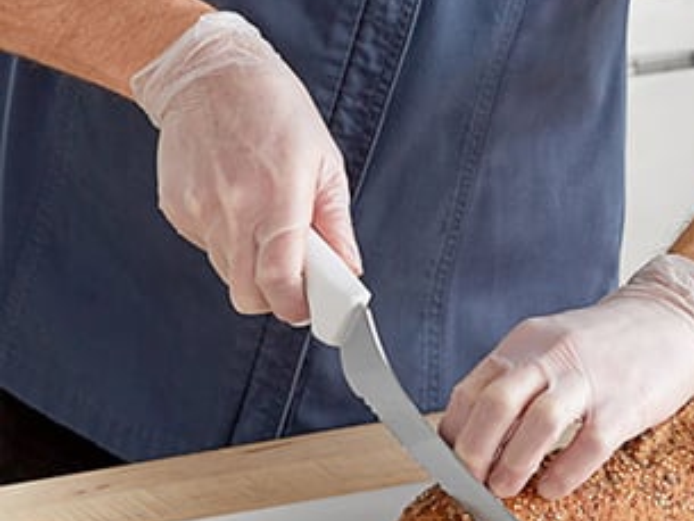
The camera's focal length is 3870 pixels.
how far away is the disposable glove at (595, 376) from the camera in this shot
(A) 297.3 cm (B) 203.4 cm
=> B
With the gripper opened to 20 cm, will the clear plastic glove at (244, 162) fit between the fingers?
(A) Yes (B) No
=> A
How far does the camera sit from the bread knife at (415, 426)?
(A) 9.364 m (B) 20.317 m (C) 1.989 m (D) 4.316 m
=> C
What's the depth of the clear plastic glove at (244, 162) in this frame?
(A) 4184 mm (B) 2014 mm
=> B
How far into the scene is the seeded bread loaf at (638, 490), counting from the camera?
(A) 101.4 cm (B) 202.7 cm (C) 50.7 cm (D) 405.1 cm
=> B
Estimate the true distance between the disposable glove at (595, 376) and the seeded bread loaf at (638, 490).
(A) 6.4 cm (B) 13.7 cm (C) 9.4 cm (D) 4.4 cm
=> A
